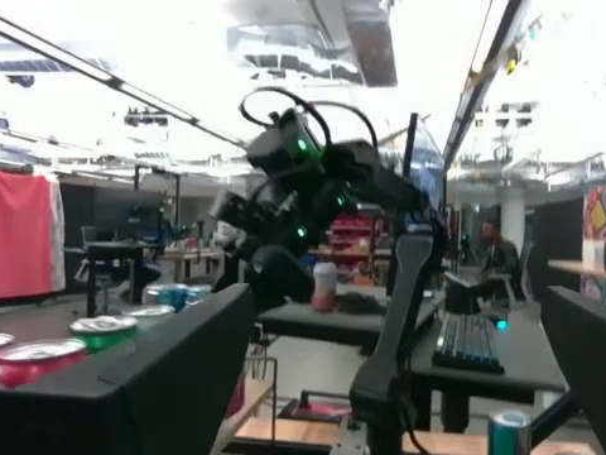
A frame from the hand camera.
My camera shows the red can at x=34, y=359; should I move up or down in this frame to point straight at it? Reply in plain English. Nudge it down.
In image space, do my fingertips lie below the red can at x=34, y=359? No.
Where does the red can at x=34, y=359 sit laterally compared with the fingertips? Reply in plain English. About 0.25 m to the left, I think.
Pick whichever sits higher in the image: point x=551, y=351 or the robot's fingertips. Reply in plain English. The robot's fingertips are higher in the image.
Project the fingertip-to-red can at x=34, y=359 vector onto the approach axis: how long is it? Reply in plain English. 0.15 m or so.
